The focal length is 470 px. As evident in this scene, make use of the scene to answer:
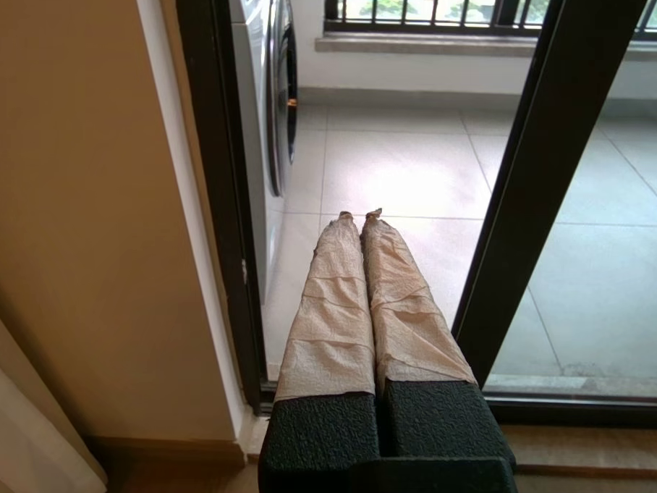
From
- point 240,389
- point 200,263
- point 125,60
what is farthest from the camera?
point 240,389

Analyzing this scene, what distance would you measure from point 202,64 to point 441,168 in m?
1.592

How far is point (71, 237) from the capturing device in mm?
664

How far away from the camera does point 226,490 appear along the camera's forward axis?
1.036 meters

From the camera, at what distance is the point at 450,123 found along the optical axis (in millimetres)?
2283

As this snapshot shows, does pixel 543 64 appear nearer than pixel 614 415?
Yes

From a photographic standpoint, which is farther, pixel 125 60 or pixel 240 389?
pixel 240 389

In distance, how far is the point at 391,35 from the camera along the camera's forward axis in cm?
237.3

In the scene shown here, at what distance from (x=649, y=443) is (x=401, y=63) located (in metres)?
1.916

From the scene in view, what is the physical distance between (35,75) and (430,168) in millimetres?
1701

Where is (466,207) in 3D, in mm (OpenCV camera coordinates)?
(525, -149, 1820)

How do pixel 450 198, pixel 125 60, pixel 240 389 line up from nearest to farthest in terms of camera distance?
pixel 125 60 < pixel 240 389 < pixel 450 198

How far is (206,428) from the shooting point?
3.245 ft

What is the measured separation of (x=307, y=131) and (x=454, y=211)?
0.843 m

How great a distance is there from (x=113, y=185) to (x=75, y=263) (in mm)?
186

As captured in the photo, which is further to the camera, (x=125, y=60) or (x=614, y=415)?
(x=614, y=415)

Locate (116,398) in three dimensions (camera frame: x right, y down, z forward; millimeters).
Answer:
(-440, 315, 964)

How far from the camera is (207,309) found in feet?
2.416

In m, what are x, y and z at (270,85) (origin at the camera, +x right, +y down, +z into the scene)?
(-0.130, -0.361, 1.069)

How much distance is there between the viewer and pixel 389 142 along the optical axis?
2167mm

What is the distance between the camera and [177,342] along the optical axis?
79.9 cm

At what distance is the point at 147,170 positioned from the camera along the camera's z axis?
1.863 feet

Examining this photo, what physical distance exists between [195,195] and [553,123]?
1.551ft
